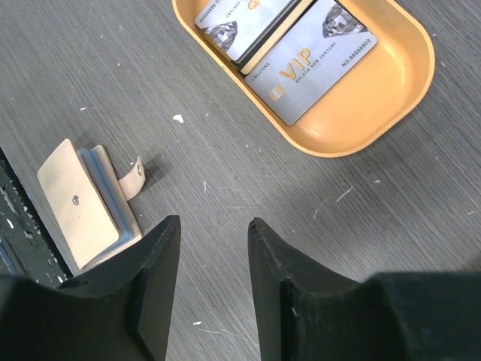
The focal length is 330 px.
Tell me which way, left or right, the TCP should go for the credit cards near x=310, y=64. right
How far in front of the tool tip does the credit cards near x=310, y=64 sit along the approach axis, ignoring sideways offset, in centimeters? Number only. 14.3
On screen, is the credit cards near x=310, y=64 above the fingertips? yes
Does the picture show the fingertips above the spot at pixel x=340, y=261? yes
